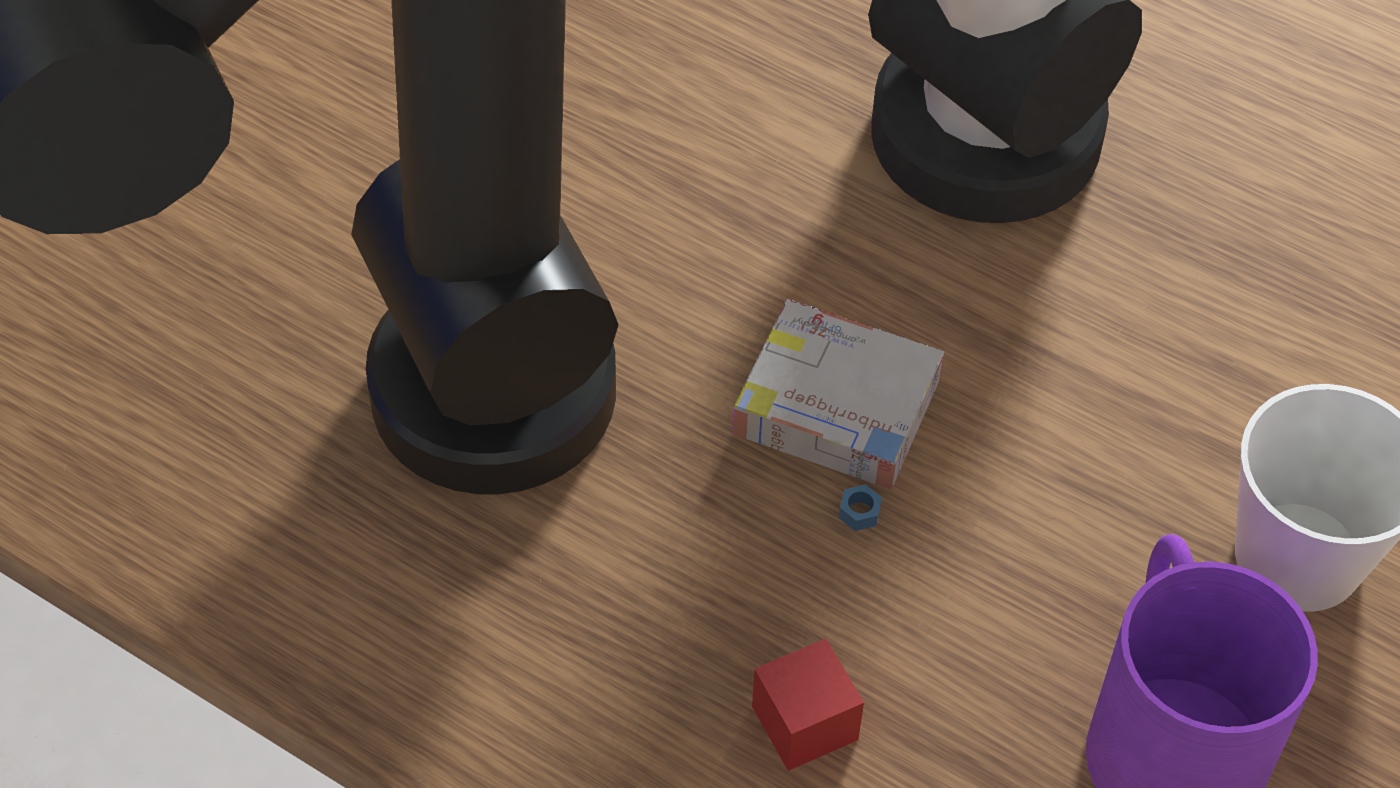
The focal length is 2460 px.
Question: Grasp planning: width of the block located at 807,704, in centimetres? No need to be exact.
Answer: 5 cm

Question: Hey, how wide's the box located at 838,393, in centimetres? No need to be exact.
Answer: 9 cm

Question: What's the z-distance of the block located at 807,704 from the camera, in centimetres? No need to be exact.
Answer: 113 cm

